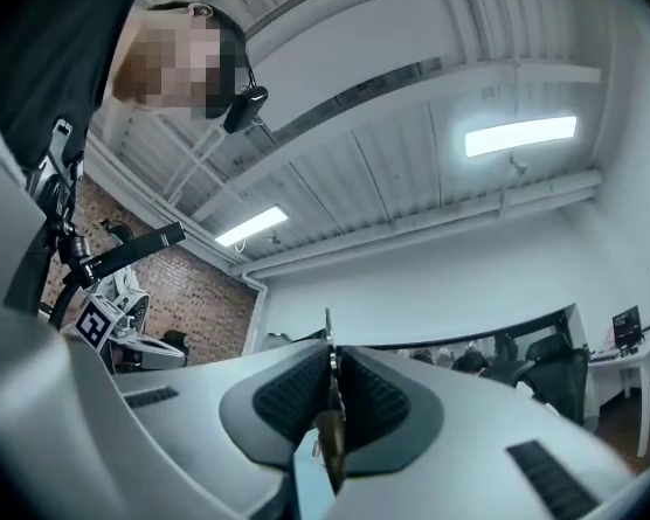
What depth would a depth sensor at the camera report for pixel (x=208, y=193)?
6.6 feet
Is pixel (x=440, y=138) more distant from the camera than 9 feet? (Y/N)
N
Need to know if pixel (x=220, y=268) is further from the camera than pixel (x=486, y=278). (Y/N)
Y
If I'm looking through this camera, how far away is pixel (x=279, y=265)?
9.1 feet
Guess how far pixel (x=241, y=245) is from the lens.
9.2 feet
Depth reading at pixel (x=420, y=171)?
5.1 feet
